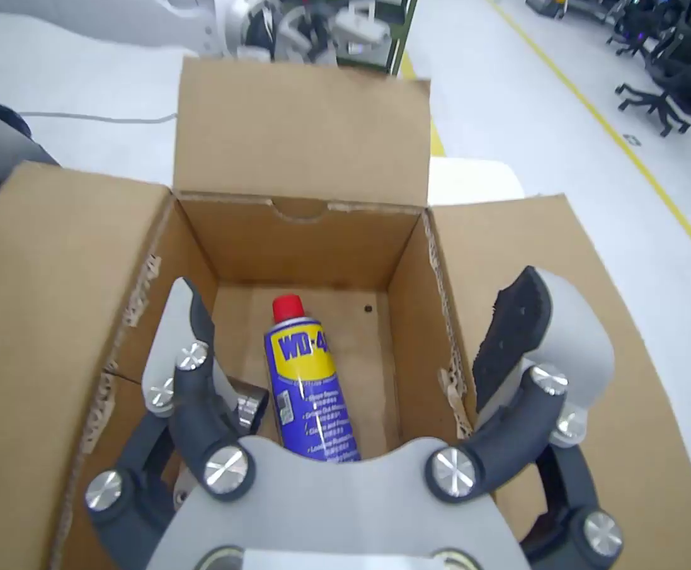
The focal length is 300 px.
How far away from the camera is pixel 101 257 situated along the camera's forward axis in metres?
0.211

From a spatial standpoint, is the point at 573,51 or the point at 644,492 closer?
the point at 644,492

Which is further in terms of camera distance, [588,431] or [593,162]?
[593,162]

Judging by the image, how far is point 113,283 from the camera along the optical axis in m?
0.205

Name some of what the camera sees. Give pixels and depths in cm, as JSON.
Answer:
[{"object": "red cap", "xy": [288, 308], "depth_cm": 32.2}]

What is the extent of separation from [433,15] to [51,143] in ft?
9.773

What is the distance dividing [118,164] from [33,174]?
4.149 feet

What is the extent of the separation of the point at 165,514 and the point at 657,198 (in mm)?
2569

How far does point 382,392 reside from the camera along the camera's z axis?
344 millimetres

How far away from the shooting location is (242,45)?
284 mm

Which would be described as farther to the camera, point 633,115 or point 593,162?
point 633,115

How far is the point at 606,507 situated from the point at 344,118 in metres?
0.329

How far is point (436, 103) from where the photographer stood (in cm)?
175.1

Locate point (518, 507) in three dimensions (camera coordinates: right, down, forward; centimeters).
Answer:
(9.5, 12.4, 16.5)

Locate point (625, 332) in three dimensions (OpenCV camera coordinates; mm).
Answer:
(194, 35, 199)

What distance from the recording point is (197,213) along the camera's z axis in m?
0.270

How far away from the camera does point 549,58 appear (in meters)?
2.393

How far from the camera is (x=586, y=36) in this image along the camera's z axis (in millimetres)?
2917
